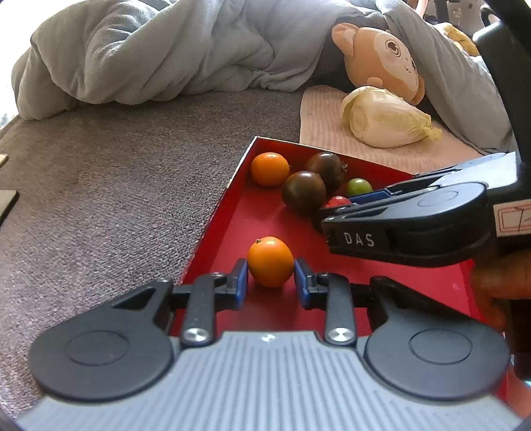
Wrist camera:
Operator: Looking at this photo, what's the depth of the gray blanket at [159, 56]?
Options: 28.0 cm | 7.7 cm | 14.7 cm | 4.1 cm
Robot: 28.0 cm
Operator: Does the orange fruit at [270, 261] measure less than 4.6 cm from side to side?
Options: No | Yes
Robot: Yes
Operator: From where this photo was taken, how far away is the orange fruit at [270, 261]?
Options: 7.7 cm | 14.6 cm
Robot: 14.6 cm
